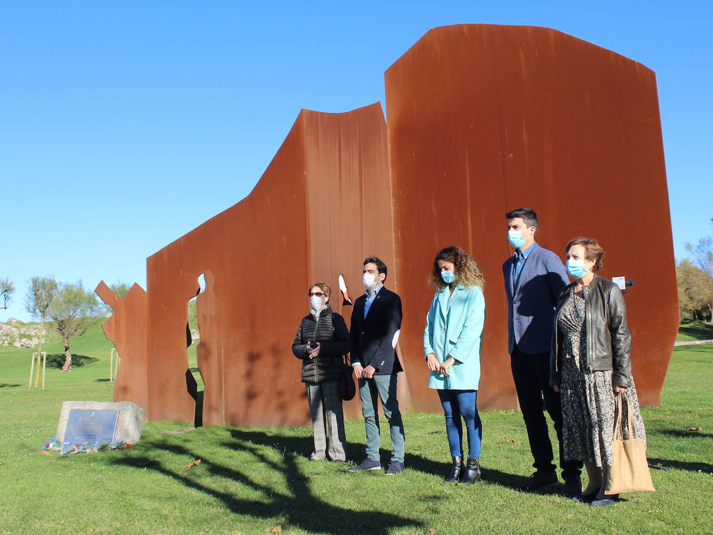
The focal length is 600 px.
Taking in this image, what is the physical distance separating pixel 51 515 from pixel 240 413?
4.11 m

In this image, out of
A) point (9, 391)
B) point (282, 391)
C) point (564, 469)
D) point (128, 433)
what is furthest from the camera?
point (9, 391)

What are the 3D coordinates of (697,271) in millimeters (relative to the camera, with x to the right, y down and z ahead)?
(19115, 214, 33953)

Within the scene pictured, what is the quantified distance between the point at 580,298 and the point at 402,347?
473cm

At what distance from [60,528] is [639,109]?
7.61 meters

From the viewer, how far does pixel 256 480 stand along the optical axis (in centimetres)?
465

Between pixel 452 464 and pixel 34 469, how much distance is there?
3753 mm

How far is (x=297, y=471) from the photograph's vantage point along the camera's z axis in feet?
16.2

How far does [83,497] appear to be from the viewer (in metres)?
4.35

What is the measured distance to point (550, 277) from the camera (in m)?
4.09

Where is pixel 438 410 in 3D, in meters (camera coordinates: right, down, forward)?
(1.10, 1.90, 8.04)

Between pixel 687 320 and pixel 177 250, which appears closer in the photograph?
pixel 177 250

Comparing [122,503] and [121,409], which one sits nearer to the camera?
[122,503]

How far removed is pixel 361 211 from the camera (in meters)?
8.33

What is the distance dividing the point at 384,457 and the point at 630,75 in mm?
5784

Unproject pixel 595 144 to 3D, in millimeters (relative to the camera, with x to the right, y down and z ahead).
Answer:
(3031, -1556, 7659)

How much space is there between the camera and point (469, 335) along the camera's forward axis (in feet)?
14.0

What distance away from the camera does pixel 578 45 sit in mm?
7908

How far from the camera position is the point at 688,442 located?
5279mm

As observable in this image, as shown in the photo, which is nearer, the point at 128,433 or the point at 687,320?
the point at 128,433

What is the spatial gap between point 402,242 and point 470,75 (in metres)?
2.46

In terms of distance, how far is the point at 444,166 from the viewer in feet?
27.1

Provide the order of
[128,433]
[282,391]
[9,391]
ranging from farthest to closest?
1. [9,391]
2. [282,391]
3. [128,433]
